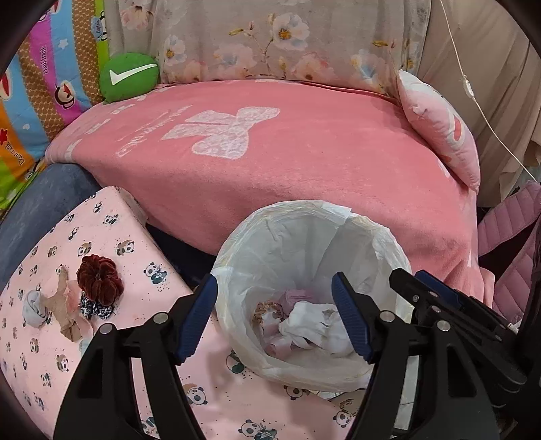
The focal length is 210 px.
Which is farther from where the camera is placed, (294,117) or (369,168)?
(294,117)

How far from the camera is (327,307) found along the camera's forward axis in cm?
37.6

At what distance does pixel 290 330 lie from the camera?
34.4 centimetres

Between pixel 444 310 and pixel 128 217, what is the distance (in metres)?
0.415

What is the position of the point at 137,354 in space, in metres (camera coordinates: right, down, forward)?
(-0.059, 0.056, 0.060)

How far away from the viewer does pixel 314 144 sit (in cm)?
38.0

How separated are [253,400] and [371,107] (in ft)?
2.584

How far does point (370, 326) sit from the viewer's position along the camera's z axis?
0.235 feet

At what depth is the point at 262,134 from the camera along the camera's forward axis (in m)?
0.394

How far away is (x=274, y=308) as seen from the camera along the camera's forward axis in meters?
0.387

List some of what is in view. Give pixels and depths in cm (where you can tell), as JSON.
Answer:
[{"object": "floral sheet", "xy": [270, 34]}, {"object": "white plastic bag", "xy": [304, 237], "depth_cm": 34.1}, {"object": "pink pillow", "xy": [439, 128], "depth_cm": 38.0}, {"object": "pink blanket", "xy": [270, 162], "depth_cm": 33.1}, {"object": "green checkmark pillow", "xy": [128, 76], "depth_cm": 65.6}, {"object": "striped cartoon quilt", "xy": [40, 84]}]

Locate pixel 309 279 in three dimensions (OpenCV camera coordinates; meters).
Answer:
(0.069, 0.117, 0.412)

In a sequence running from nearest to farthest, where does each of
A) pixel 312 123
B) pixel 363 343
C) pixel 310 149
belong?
pixel 363 343 → pixel 310 149 → pixel 312 123

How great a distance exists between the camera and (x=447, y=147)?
0.411 metres

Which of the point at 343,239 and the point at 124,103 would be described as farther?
the point at 124,103

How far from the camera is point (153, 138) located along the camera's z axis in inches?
15.10

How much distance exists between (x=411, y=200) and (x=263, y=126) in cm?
33.2

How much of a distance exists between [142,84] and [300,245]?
1.104m
